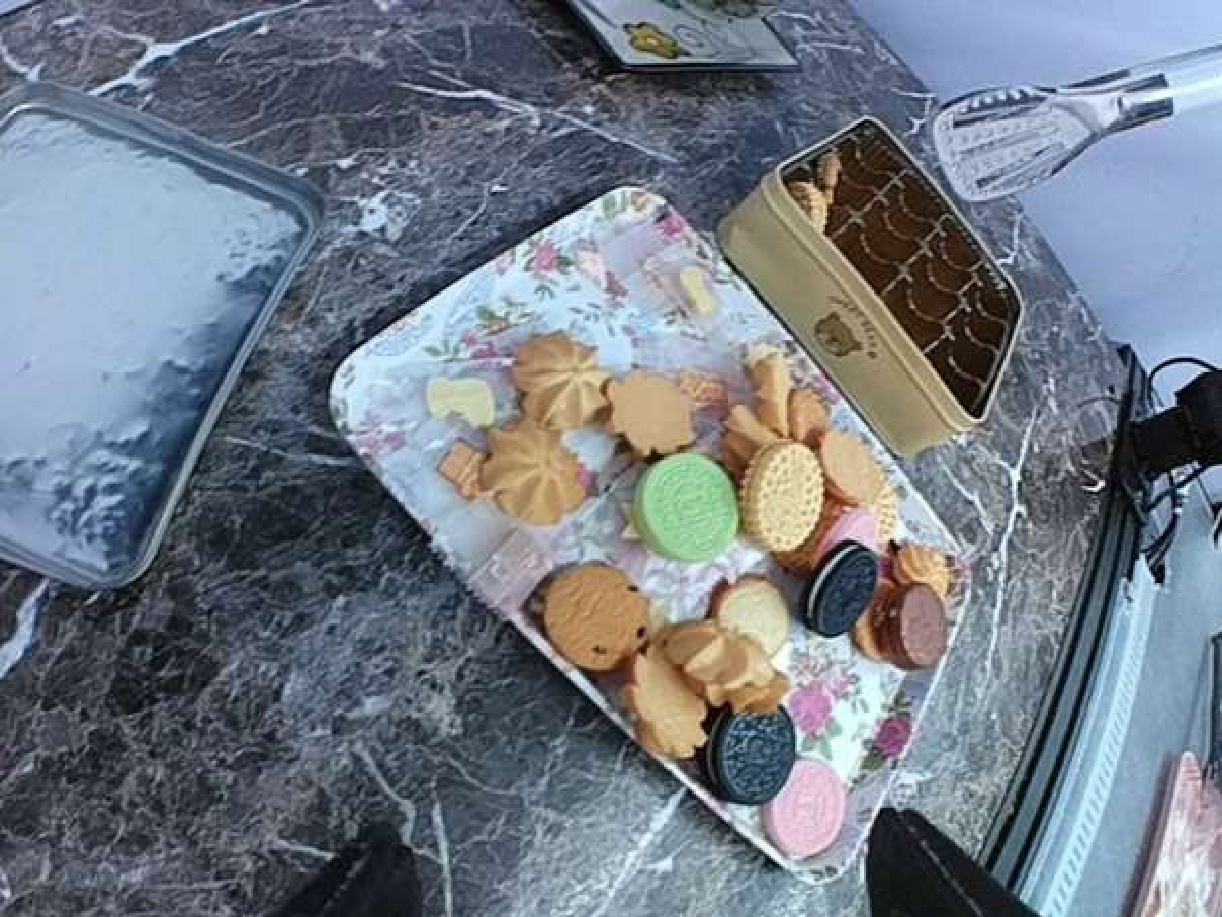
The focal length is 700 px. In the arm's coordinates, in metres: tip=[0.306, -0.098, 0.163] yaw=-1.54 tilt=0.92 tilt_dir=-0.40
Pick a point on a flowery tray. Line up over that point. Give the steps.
Flowery tray: at (591, 278)
Going straight down, the gripper lands at: (432, 795)
Gap right in the picture ≈ 0.053 m
Gap up in the picture ≈ 0.225 m
Picture right, in the arm's axes = (cos(yaw), sin(yaw)) = (cos(-1.54), sin(-1.54)) = (0.031, -1.000)
Picture up, in the arm's axes = (-sin(yaw), cos(yaw)) = (1.000, 0.031)
Move = gap right · picture right + gap up · picture up = 0.053 · (0.031, -1.000) + 0.225 · (1.000, 0.031) = (0.227, -0.046) m
New position = tip + move = (0.306, -0.098) + (0.227, -0.046) = (0.533, -0.144) m
Length of the move = √(0.227² + (-0.046)²) = 0.232 m
Lined up before moving (within 0.02 m)? 0.232 ≥ 0.02, so no
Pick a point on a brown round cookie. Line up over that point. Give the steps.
Brown round cookie: at (595, 608)
Going straight down, the gripper lands at: (432, 795)
Gap right in the picture ≈ 0.054 m
Gap up in the picture ≈ 0.070 m
Picture right, in the arm's axes = (cos(yaw), sin(yaw)) = (cos(-1.54), sin(-1.54)) = (0.031, -1.000)
Picture up, in the arm's axes = (-sin(yaw), cos(yaw)) = (1.000, 0.031)
Move = gap right · picture right + gap up · picture up = 0.054 · (0.031, -1.000) + 0.070 · (1.000, 0.031) = (0.072, -0.052) m
New position = tip + move = (0.306, -0.098) + (0.072, -0.052) = (0.378, -0.150) m
Length of the move = √(0.072² + (-0.052)²) = 0.089 m
Lined up before moving (within 0.02 m)? 0.089 ≥ 0.02, so no
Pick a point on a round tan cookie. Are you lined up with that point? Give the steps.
Round tan cookie: at (783, 474)
Going straight down, the gripper lands at: (432, 795)
Gap right in the picture ≈ 0.127 m
Gap up in the picture ≈ 0.127 m
Picture right, in the arm's axes = (cos(yaw), sin(yaw)) = (cos(-1.54), sin(-1.54)) = (0.031, -1.000)
Picture up, in the arm's axes = (-sin(yaw), cos(yaw)) = (1.000, 0.031)
Move = gap right · picture right + gap up · picture up = 0.127 · (0.031, -1.000) + 0.127 · (1.000, 0.031) = (0.131, -0.123) m
New position = tip + move = (0.306, -0.098) + (0.131, -0.123) = (0.437, -0.221) m
Length of the move = √(0.131² + (-0.123)²) = 0.180 m
Lined up (within 0.02 m)? 0.180 ≥ 0.02, so no
